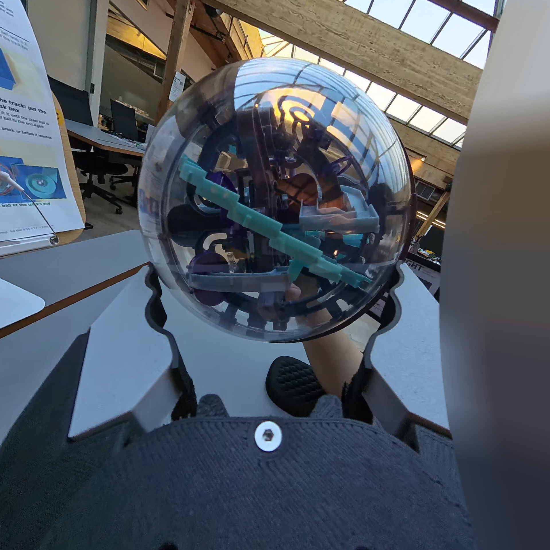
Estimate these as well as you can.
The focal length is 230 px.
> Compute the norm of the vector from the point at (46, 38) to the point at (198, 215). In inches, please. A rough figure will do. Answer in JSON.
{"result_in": 215}
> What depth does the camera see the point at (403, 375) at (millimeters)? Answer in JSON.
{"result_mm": 66}
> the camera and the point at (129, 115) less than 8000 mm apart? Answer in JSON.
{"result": true}
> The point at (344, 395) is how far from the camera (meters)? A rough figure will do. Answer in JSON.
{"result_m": 0.40}
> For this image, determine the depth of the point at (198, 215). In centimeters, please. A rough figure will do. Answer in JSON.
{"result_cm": 10}
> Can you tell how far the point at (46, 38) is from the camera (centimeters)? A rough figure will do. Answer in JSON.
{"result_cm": 320}
